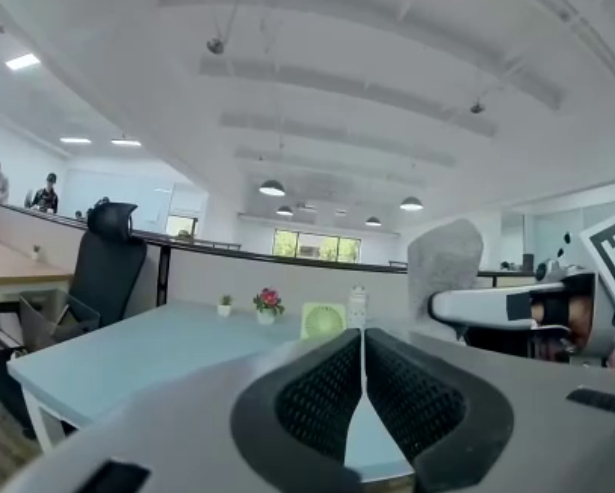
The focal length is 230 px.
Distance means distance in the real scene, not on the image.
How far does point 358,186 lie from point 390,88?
2990mm

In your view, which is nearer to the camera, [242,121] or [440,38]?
[440,38]

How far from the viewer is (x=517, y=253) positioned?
3628 mm

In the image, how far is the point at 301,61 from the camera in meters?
2.78

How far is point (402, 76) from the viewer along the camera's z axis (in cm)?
262.2

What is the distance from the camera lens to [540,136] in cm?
241.7

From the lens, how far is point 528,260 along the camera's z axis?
262.8 centimetres

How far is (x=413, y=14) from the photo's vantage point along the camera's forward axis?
5.071 feet

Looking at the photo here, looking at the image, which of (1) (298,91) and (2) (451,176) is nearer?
(1) (298,91)

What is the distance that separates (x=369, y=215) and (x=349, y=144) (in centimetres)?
217.1

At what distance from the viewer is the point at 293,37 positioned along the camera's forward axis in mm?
2310

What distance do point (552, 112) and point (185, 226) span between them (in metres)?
7.63

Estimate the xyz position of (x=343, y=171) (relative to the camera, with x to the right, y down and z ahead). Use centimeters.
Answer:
(87.6, -188.6, 548.5)

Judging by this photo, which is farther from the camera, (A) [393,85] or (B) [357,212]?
(B) [357,212]

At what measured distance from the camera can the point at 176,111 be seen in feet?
9.78

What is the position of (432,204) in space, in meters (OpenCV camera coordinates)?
(3.268, -1.060, 5.308)

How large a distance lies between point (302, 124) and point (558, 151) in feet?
16.20
